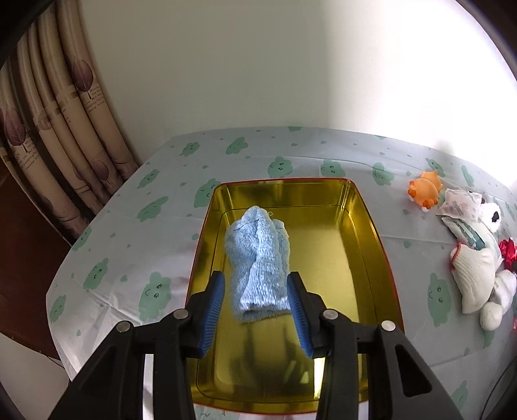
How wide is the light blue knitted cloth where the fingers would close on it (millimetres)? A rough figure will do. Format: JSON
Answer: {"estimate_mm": 57}
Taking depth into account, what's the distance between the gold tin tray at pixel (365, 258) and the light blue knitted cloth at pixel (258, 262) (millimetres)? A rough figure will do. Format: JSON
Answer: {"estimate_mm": 121}
